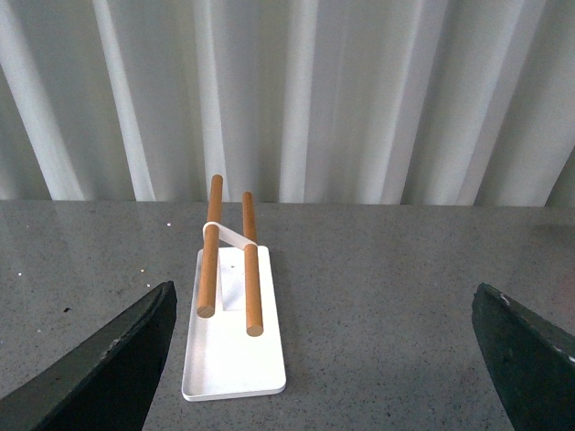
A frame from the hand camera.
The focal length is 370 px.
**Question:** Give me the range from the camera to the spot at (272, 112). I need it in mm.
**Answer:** 652 mm

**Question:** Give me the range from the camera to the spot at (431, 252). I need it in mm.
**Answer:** 607 mm

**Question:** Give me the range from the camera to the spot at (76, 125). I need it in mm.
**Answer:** 643 mm

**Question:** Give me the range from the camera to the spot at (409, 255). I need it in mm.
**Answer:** 596 mm

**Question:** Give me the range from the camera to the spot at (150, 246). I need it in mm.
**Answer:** 585 mm

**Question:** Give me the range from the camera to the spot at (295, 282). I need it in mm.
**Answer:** 523 mm

